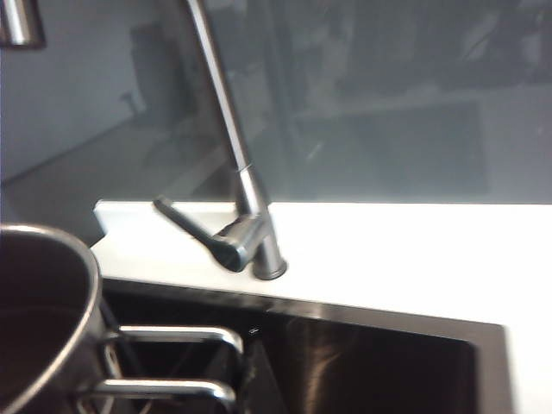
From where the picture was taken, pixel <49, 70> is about 21.2 in away.
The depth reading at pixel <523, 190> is 15.7 in.
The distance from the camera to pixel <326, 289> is 17.0 in.
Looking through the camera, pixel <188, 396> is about 3.1 in away.
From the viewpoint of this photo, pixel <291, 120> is 17.8 in away.
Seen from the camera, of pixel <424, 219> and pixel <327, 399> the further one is pixel <424, 219>.
